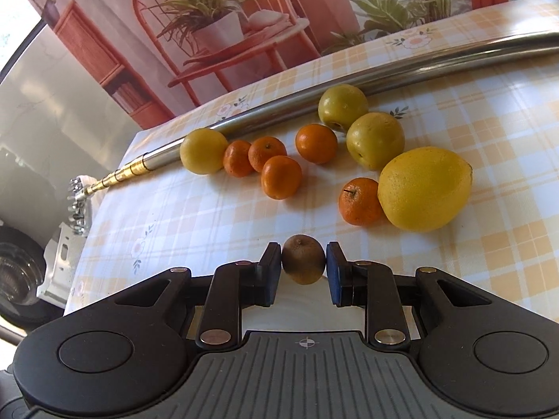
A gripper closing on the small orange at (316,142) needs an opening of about 0.04 metres.
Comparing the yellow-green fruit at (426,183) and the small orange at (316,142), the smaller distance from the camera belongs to the yellow-green fruit.
